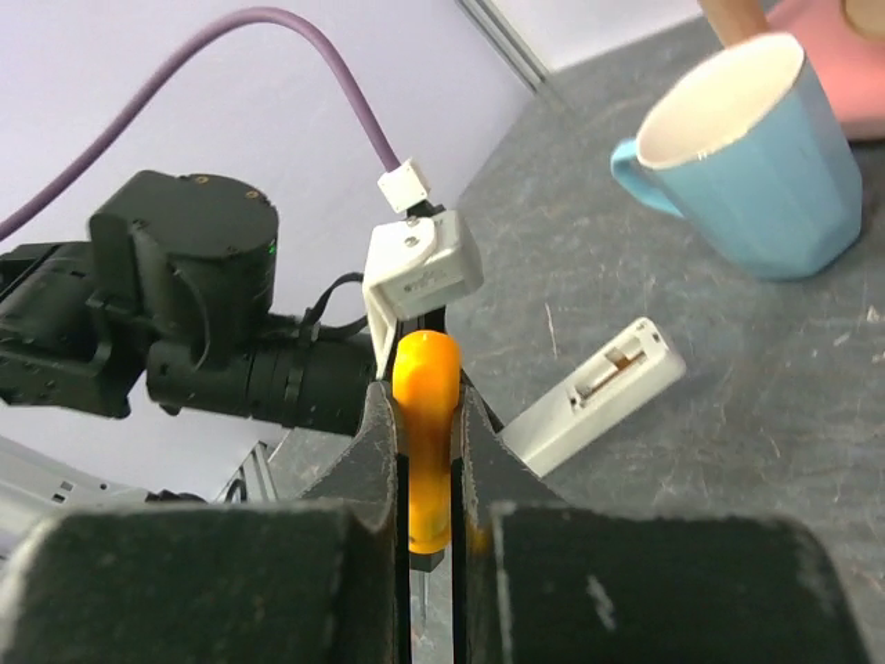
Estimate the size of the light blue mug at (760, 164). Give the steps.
Actual span ≈ 12.5 cm
Edges: (678, 81), (844, 248)
Span in the image = √((844 - 678)² + (248 - 81)²) = 235 px
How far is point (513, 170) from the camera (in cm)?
69.7
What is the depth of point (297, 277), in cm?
78.4
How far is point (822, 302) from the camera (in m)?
0.28
